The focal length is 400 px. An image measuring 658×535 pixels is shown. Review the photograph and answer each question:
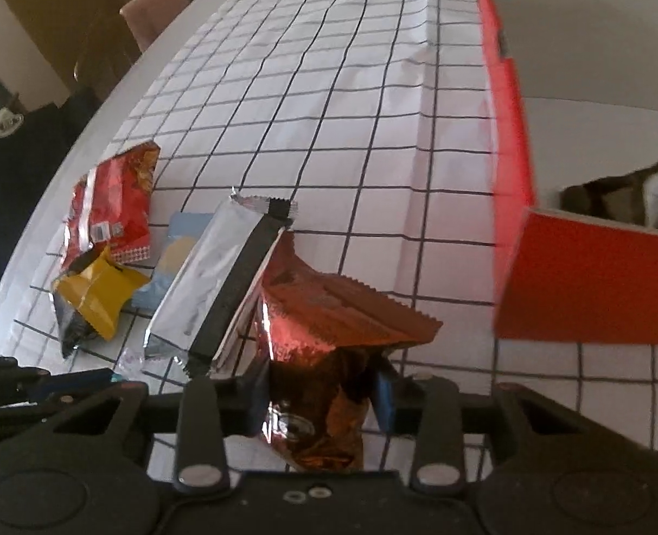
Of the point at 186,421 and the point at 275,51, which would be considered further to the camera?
the point at 275,51

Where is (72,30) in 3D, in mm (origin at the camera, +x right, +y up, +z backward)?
(-1469, 1367, -1677)

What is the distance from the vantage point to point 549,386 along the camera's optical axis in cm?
17.3

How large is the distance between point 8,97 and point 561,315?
2.231 meters

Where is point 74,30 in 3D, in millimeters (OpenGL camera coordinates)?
(-1466, 1374, -1690)

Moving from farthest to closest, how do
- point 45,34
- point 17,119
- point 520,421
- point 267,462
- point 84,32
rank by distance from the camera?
point 84,32
point 45,34
point 17,119
point 267,462
point 520,421

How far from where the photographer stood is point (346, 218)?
0.843 feet

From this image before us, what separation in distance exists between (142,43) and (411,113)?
76.1cm

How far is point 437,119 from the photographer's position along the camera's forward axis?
284 mm

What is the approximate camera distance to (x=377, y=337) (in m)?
0.116

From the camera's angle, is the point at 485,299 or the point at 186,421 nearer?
the point at 186,421

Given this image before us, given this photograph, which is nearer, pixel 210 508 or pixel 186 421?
pixel 210 508

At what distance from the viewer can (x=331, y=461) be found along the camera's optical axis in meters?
0.120

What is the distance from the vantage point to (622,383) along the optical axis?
16.0cm

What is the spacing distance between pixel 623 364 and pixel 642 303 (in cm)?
6.0

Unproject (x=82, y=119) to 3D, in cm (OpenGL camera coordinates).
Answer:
(-50.3, 30.2, -67.5)

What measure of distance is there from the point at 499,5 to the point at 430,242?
17.3 cm

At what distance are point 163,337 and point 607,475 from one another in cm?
19.7

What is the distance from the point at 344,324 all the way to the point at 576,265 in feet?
0.265

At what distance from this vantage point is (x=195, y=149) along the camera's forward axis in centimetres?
34.2

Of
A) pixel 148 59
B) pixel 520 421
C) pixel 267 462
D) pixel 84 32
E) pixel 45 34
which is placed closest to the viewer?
pixel 520 421

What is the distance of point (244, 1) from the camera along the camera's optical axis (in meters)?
0.532

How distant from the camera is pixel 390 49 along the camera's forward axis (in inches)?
13.69
